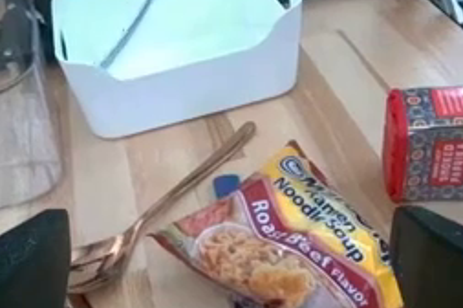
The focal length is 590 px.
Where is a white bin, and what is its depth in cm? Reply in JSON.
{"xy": [233, 70], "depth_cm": 47.0}
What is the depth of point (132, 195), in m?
0.438
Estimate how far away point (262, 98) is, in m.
0.497
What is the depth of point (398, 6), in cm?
58.9
